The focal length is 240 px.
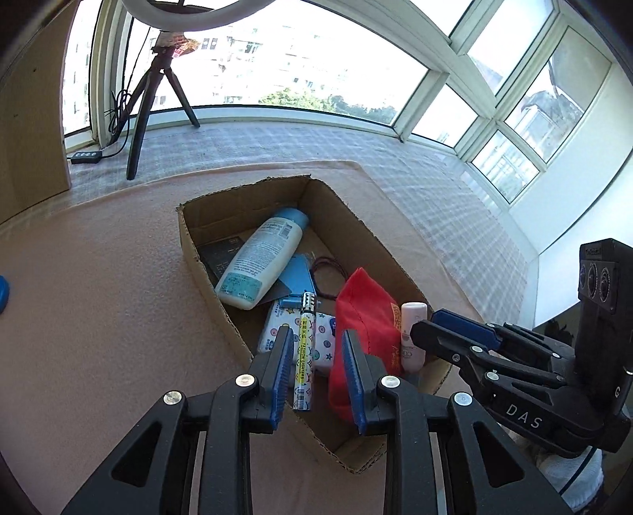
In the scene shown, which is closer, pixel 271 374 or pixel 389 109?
pixel 271 374

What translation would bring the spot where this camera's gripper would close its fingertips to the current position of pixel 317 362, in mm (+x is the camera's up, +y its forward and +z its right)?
(-39, 54, 0)

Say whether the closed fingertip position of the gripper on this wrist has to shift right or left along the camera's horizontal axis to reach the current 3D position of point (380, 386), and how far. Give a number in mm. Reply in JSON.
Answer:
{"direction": "right", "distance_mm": 22}

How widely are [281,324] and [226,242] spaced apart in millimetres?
113

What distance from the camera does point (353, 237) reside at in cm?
27.3

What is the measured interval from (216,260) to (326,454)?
0.20 m

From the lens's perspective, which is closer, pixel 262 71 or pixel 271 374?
pixel 271 374

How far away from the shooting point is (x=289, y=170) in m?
0.38

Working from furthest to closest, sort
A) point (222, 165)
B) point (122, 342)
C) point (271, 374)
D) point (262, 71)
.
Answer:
point (262, 71)
point (222, 165)
point (122, 342)
point (271, 374)

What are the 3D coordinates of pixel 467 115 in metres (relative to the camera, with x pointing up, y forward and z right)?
(0.818, 0.910, 0.789)

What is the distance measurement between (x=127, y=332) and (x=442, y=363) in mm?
306

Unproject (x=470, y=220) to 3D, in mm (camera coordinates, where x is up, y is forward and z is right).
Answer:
(147, 613, 456)

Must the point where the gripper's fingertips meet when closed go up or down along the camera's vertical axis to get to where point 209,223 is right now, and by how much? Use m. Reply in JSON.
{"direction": "up", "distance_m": 0.083}

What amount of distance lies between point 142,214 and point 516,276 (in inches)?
35.54

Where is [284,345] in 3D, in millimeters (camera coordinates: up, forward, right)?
(-34, 106, -15)

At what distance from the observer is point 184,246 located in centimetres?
19.8

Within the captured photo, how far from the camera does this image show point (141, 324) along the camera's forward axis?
0.17m

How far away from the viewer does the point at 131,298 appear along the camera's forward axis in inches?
7.14

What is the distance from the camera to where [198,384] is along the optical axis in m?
0.17

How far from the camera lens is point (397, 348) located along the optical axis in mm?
170

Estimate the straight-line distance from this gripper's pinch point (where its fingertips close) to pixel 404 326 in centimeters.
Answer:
7.9

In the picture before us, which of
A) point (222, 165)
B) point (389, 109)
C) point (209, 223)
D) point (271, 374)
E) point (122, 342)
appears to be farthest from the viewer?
point (389, 109)

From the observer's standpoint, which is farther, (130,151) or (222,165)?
(222,165)

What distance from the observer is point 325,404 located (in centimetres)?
19.9

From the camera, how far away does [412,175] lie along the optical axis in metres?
0.60

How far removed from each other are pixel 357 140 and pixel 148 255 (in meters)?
0.59

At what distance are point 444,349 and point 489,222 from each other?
2.675 ft
